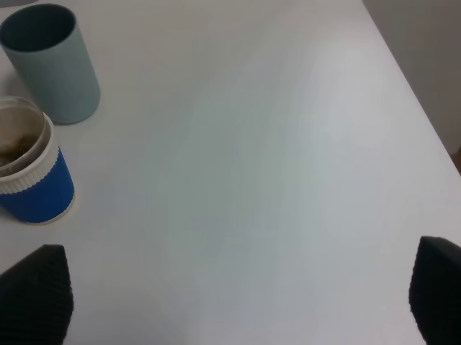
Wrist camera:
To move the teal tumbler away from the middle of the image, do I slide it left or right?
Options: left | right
left
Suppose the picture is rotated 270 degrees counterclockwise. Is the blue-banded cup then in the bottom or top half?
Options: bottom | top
top
